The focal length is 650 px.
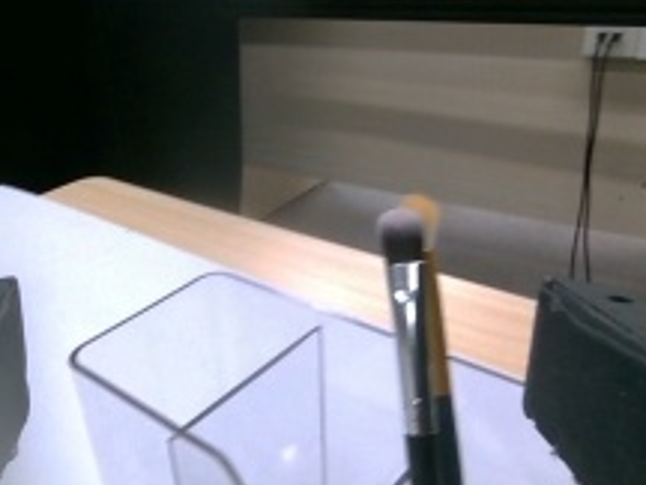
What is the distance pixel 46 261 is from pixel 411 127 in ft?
3.973

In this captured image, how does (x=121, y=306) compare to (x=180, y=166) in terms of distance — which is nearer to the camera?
(x=121, y=306)

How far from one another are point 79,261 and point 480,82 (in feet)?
3.782

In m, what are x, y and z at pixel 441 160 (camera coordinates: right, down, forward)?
(0.258, -0.184, 1.540)

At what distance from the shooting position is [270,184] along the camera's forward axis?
2.072 m

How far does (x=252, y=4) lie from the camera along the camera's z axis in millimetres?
1205

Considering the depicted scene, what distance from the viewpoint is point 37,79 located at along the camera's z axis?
1.416m

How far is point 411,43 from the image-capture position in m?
1.464

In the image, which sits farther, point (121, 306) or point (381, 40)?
point (381, 40)

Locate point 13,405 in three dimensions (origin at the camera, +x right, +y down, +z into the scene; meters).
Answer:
(-0.043, 0.023, 0.084)

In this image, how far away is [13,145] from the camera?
1393mm

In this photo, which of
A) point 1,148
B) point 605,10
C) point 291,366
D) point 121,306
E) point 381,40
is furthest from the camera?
point 381,40

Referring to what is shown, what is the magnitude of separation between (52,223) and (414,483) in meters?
0.420

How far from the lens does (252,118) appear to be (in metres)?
1.773

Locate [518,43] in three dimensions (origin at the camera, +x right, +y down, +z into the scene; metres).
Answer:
(0.371, -0.385, 1.352)

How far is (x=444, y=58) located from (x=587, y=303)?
1.424 meters

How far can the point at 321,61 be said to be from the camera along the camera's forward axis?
159.6 cm

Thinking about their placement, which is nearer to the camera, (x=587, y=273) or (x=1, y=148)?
(x=1, y=148)

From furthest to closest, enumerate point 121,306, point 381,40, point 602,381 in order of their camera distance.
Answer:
point 381,40 → point 121,306 → point 602,381

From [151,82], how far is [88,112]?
0.209 meters

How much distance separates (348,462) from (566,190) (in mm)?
1319

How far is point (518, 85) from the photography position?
138.3 centimetres

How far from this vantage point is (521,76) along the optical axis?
1372 mm
